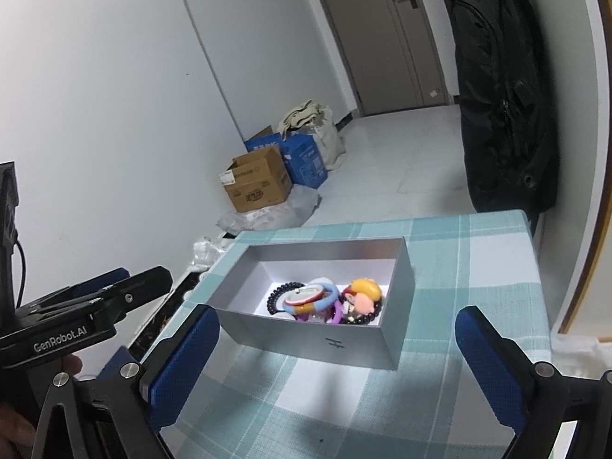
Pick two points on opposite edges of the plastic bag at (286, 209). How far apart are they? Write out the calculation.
Actual size ≈ 44.6 cm
Opposite edges: (230, 232), (318, 197)
Apparent size = √((318 - 230)² + (232 - 197)²) = 95 px
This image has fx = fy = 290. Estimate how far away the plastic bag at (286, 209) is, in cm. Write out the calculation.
Distance from the camera = focal length × actual size / apparent size = 290 × 44.6 / 95 = 136.1 cm
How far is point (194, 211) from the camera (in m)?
1.166
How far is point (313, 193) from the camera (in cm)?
136.5
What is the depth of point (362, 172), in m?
1.556
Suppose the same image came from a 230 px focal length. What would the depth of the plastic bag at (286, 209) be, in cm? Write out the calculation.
Distance from the camera = focal length × actual size / apparent size = 230 × 44.6 / 95 = 108.0 cm
